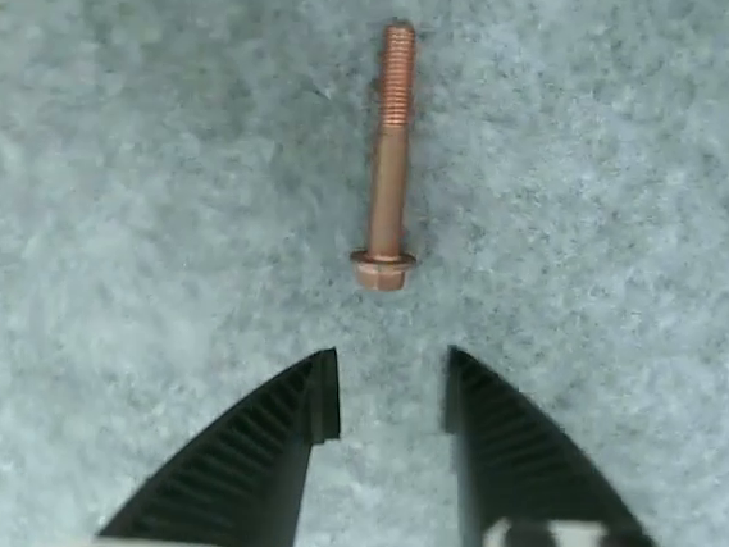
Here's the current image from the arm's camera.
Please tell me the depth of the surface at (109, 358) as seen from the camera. About 8.0 inches from the camera.
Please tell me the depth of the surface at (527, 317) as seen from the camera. About 7.5 inches from the camera.
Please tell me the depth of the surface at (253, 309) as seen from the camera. About 7.7 inches from the camera.
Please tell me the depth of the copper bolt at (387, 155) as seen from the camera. About 6.6 inches from the camera.
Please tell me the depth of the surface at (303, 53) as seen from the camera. About 6.6 inches from the camera.
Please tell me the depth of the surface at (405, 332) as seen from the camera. About 7.6 inches from the camera.
